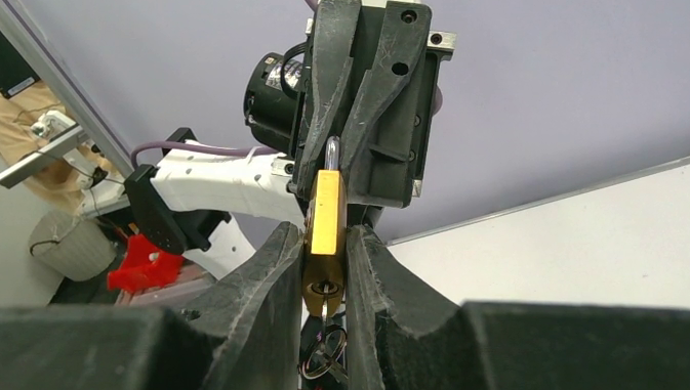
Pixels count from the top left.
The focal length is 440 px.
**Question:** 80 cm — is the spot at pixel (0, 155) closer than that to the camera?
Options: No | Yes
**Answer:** No

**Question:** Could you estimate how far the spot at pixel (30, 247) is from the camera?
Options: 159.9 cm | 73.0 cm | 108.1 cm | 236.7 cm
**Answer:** 236.7 cm

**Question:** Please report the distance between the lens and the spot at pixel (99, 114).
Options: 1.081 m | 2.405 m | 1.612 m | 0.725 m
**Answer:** 0.725 m

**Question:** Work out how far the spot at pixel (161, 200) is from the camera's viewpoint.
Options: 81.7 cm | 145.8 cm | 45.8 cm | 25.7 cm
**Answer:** 45.8 cm

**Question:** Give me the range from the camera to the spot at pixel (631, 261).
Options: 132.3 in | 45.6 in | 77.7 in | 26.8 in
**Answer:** 26.8 in

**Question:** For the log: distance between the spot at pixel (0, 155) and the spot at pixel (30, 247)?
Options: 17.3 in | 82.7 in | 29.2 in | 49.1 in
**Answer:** 49.1 in

